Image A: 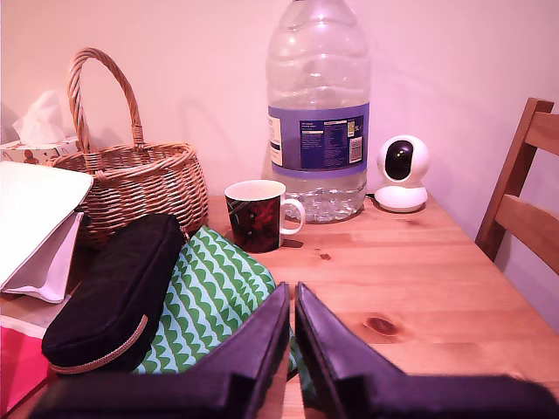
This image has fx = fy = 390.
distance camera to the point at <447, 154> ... 26.1 inches
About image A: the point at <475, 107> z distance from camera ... 24.7 inches
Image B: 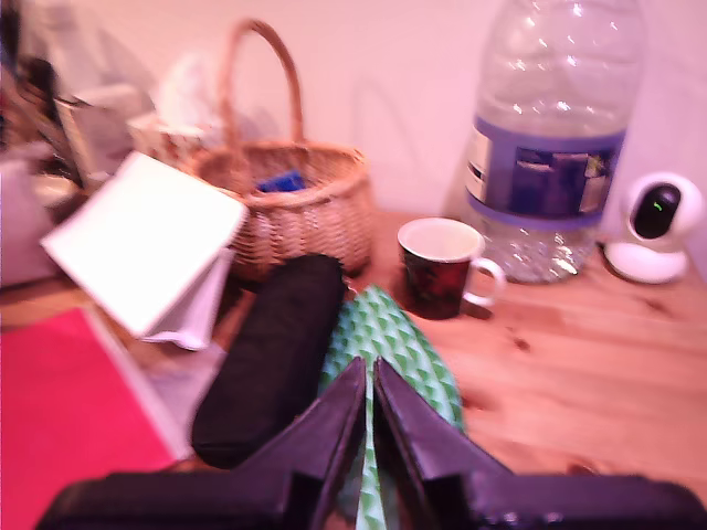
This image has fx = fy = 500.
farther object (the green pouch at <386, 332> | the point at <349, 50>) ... the point at <349, 50>
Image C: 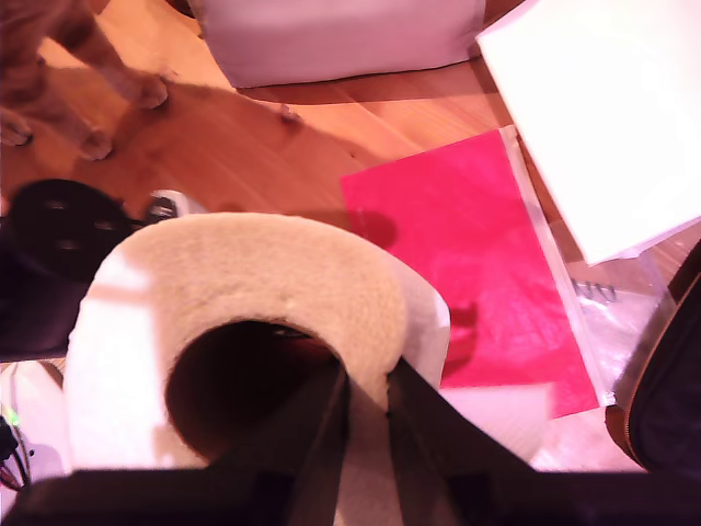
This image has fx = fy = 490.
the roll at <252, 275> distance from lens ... 4.3 inches
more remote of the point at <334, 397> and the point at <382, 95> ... the point at <382, 95>
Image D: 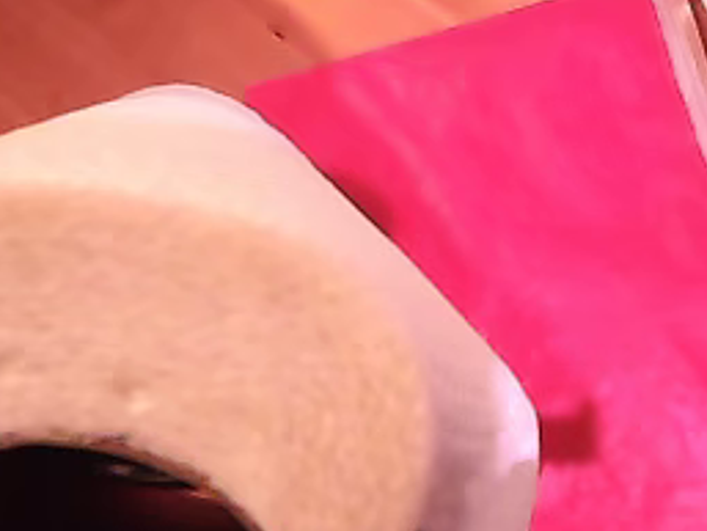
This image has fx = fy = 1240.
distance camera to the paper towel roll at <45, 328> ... 4.2 inches
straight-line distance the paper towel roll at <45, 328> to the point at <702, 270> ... 14.5 inches
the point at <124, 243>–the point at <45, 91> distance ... 16.4 inches
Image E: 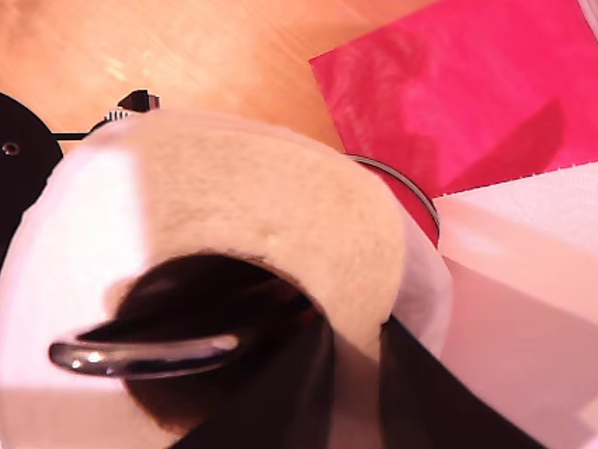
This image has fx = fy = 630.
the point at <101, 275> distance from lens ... 5.5 inches
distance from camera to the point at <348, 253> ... 5.3 inches
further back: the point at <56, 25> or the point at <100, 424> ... the point at <56, 25>
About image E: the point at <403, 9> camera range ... 15.1 inches
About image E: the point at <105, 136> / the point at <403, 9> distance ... 11.3 inches
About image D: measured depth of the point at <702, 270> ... 17.4 inches
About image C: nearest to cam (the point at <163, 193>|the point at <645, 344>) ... the point at <163, 193>
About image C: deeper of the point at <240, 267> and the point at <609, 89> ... the point at <609, 89>
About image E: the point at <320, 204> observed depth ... 5.3 inches
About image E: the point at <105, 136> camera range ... 5.7 inches
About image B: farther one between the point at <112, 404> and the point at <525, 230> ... the point at <525, 230>
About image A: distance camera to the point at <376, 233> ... 23.1 inches
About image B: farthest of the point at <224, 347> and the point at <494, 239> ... the point at <494, 239>
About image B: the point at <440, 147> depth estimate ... 26.0 inches
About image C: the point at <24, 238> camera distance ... 9.1 inches
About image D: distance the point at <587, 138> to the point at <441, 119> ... 2.1 inches
